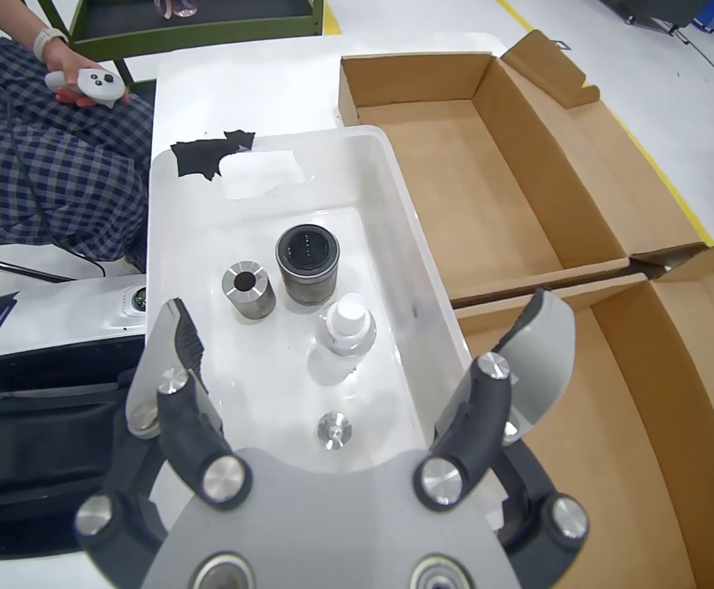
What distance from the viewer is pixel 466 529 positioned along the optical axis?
54mm

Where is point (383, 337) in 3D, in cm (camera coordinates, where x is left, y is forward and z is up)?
(-2.4, 28.5, -4.1)

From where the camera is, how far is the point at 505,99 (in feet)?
1.188

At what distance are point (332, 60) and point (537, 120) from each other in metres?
0.321

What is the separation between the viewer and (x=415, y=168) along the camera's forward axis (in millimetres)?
362

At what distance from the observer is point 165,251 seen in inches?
7.87

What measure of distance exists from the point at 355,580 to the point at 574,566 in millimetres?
313

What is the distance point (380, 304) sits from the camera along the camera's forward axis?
296 millimetres

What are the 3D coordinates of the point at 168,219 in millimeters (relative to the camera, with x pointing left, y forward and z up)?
(147, 214, 58)

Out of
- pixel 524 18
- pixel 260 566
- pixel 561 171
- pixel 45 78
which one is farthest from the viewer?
pixel 524 18

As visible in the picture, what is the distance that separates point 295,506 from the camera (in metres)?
0.055

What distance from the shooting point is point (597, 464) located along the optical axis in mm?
261

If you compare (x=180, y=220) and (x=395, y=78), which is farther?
(x=395, y=78)

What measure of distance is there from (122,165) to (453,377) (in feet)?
1.976

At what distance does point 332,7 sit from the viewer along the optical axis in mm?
1609

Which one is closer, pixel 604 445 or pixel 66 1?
pixel 604 445

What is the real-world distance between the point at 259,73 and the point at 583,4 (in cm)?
365.3

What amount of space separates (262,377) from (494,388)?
0.225 meters

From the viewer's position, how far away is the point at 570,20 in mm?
2046

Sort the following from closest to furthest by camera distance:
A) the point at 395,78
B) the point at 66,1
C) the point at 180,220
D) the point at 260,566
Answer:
the point at 260,566 → the point at 180,220 → the point at 395,78 → the point at 66,1

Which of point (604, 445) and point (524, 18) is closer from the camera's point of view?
point (604, 445)

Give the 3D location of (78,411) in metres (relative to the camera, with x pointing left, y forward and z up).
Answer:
(0.503, 0.487, -0.213)

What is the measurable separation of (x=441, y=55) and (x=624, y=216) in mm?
292
